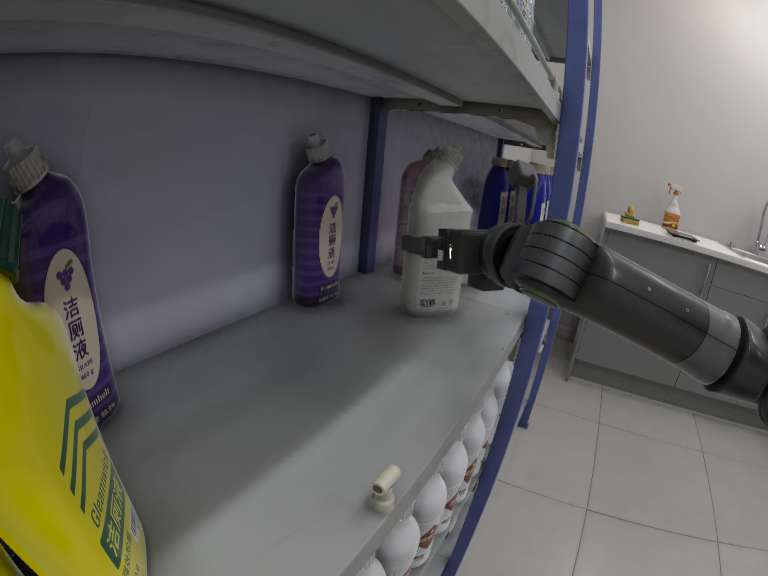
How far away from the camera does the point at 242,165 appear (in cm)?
45.6

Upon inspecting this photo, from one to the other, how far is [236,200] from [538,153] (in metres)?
2.318

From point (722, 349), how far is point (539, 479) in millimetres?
1308

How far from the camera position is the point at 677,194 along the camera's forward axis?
70.90 inches

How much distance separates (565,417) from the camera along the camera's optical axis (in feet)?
5.609

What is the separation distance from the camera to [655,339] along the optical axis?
288 mm

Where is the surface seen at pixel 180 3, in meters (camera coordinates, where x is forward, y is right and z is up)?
(0.169, -0.119, 0.167)

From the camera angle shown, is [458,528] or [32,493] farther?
[458,528]

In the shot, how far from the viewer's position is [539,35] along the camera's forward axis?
0.975m

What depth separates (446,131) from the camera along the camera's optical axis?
3.150 ft

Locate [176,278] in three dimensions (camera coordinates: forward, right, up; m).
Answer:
(0.413, -0.238, 0.011)

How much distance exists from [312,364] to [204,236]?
0.198 meters

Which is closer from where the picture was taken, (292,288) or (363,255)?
(292,288)

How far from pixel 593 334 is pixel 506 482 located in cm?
98.2

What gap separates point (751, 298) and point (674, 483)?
0.990 meters

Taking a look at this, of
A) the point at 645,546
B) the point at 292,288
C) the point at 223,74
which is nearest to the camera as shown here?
the point at 223,74

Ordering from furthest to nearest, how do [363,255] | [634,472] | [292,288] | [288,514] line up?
1. [634,472]
2. [363,255]
3. [292,288]
4. [288,514]

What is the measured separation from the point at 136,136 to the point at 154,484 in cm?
31.9

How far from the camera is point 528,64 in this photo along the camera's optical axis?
0.284 m

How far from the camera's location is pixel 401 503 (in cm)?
26.6

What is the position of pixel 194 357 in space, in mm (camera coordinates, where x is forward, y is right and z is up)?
(415, -217, -80)

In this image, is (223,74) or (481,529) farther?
(481,529)

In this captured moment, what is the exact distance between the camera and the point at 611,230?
171.2 cm
